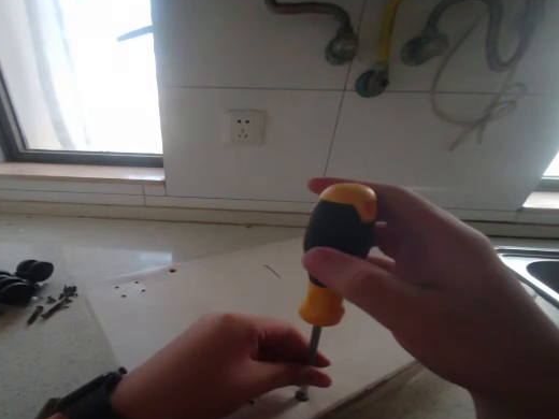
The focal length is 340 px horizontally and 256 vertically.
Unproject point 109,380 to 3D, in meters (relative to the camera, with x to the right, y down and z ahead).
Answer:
(-0.099, 0.133, 0.167)

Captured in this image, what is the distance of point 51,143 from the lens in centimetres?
100.9

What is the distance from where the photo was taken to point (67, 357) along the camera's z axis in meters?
0.342

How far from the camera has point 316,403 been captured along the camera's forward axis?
9.12 inches

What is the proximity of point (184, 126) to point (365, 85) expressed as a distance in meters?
0.354

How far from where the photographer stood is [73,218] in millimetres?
787

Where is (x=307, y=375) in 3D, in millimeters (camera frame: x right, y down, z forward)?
(19, 146, 208)

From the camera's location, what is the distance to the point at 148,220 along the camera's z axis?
0.801 metres

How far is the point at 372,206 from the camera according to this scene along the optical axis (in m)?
0.167

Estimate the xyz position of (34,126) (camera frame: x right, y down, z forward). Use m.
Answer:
(-0.725, -0.329, 0.956)

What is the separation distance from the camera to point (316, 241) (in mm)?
175

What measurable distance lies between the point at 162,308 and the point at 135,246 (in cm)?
35.7

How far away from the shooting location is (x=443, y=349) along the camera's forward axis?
0.439ft

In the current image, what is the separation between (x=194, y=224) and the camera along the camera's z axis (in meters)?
0.795
